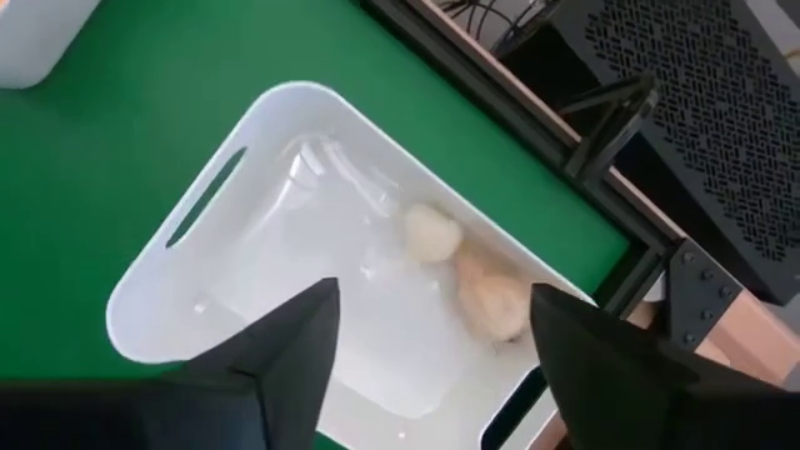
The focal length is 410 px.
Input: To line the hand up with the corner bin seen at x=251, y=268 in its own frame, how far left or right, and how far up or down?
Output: 100 mm left, 51 mm down.
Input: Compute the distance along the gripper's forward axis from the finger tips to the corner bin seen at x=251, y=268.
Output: 120 mm.
